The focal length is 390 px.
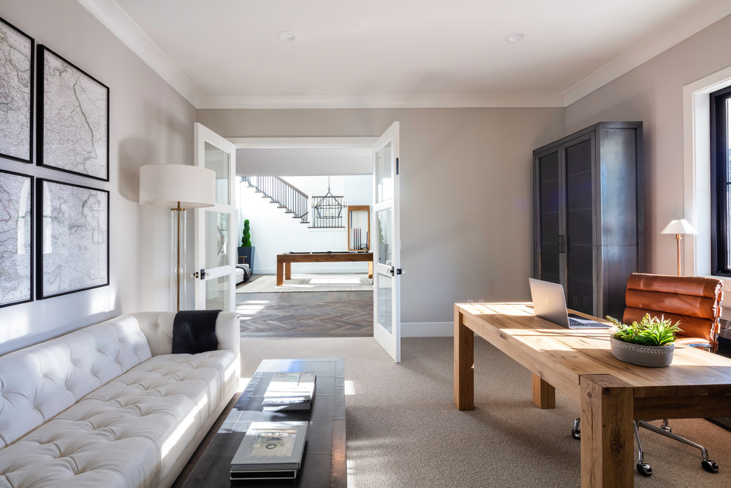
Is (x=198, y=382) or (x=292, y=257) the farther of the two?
(x=292, y=257)

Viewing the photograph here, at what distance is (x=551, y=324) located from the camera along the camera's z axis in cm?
205

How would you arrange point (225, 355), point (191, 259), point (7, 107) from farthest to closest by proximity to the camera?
point (191, 259) → point (225, 355) → point (7, 107)

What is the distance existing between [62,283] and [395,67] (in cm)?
319

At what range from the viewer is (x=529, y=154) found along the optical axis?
455 cm

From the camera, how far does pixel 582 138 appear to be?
349 cm

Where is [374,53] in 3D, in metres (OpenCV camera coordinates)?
(0.08, -1.69, 3.46)

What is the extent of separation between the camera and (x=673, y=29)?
304 centimetres

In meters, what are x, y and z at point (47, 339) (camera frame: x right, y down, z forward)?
(-1.77, 0.53, 2.16)

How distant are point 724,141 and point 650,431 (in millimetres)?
2197

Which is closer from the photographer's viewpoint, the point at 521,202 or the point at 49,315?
the point at 49,315

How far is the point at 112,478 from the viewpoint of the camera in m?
1.26

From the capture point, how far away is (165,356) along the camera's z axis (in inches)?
100.0

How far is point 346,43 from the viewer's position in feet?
10.8

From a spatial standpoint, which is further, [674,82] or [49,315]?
[674,82]

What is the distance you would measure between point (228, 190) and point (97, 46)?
1754 millimetres

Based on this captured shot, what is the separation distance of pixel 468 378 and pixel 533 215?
2584 millimetres

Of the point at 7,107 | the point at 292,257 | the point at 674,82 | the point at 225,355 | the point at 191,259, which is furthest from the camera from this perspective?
the point at 292,257

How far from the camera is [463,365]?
2.61 m

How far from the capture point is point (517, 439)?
7.22ft

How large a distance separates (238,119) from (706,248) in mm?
4551

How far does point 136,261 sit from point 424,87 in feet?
10.8

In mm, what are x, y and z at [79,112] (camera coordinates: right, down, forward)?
(-1759, -810, 2387)
